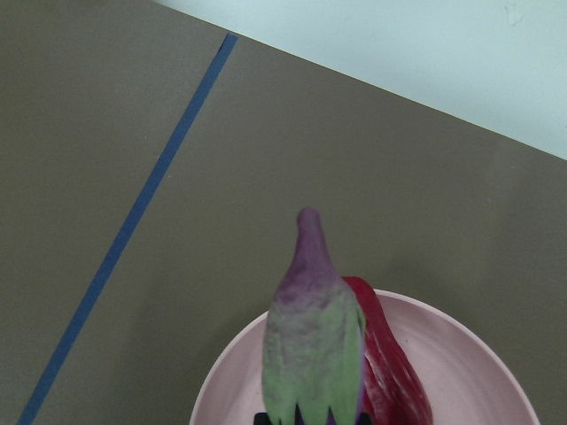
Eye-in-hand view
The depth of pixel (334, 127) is 30 centimetres.
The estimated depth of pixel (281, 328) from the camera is 13 centimetres.
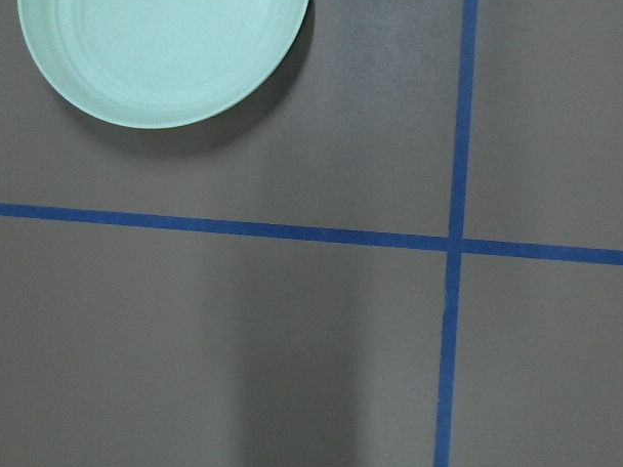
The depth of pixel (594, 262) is 32 centimetres.
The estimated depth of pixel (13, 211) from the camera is 38 centimetres.
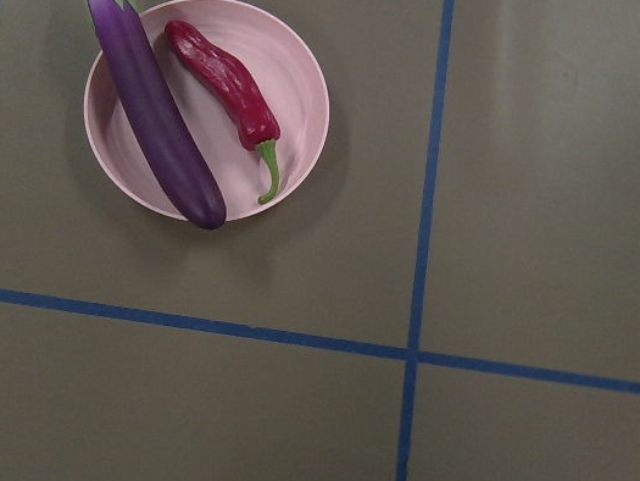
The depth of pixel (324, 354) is 43 centimetres.
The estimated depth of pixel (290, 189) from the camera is 43 centimetres.
